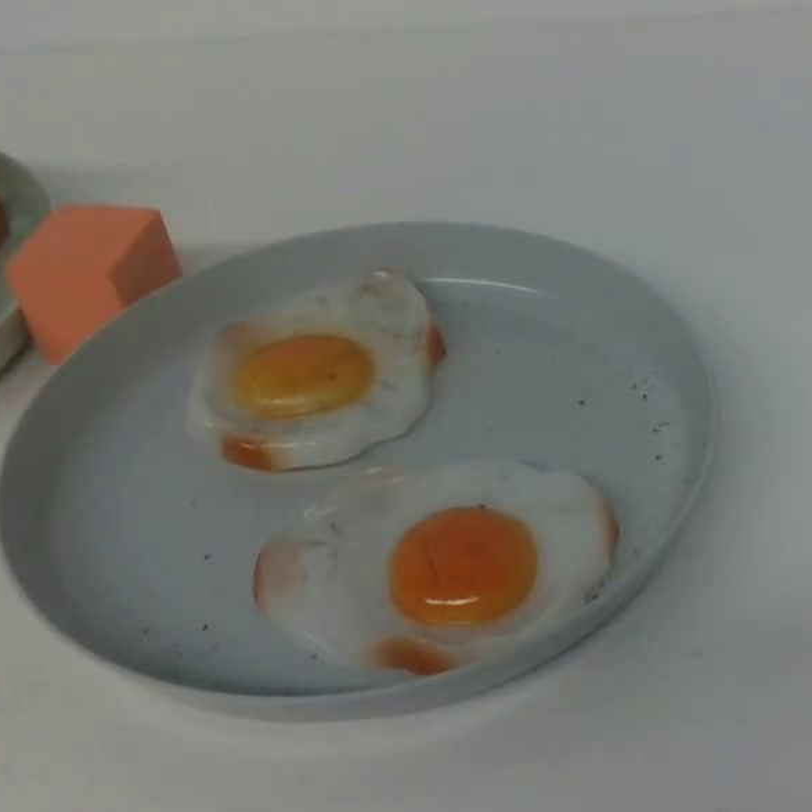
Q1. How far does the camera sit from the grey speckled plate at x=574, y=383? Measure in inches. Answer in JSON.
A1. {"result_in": 14.5}

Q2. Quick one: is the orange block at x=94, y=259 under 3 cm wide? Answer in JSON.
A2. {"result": false}

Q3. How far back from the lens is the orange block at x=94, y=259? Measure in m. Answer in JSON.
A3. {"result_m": 0.370}

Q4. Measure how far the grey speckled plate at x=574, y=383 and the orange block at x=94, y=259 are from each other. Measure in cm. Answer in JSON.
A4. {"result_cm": 14.6}

